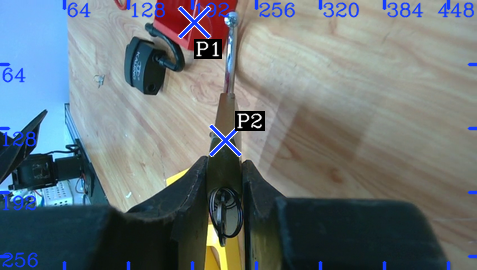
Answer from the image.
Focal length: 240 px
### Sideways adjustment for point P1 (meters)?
Left: 0.024 meters.

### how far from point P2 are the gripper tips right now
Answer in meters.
0.039 meters.

